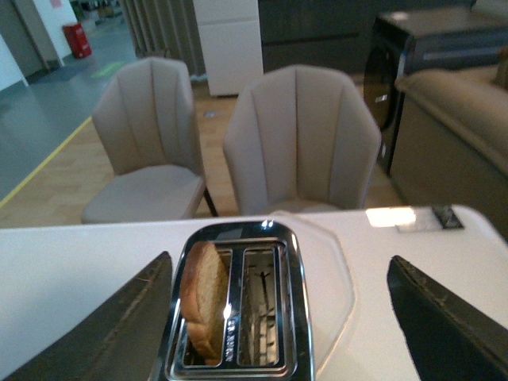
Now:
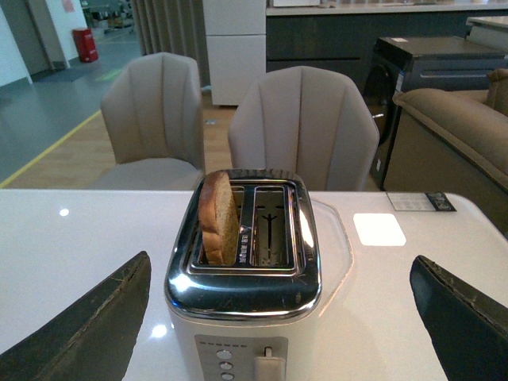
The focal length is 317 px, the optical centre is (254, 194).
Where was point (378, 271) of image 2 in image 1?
[381, 307]
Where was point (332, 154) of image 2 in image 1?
[332, 157]
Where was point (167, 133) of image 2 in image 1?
[164, 141]
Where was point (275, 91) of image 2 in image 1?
[269, 97]
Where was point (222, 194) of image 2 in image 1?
[206, 271]
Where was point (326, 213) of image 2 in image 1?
[327, 240]
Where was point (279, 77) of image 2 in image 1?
[272, 80]
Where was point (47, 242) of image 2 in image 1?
[44, 290]
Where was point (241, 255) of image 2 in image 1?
[228, 350]
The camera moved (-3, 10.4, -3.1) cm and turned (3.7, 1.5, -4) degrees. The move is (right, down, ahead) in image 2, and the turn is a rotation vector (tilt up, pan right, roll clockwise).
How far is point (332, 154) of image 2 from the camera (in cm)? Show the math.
In image 1: (332, 157)
Lens distortion: small
With the camera's turn undone = (332, 157) rotated by (-3.7, -1.5, 4) degrees = (325, 183)
Shift in y = 183 - 154 = 29 px
Pixels from centre = 183 - 194 = -11 px
Depth = (focal length × move down - pixels from centre × move ahead) / shift = (317 × 10.4 - (-11) × (-3.1)) / 29 = (3296.8 - 34.1) / 29 = 3262.7 / 29 = 112.5 cm
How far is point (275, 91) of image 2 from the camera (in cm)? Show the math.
In image 1: (269, 97)
Lens distortion: small
With the camera's turn undone = (269, 97) rotated by (-3.7, -1.5, 4) degrees = (266, 120)
Shift in y = 120 - 91 = 29 px
Pixels from centre = 120 - 194 = -74 px
Depth = (focal length × move down - pixels from centre × move ahead) / shift = (317 × 10.4 - (-74) × (-3.1)) / 29 = (3296.8 - 229.4) / 29 = 3067.4 / 29 = 105.8 cm
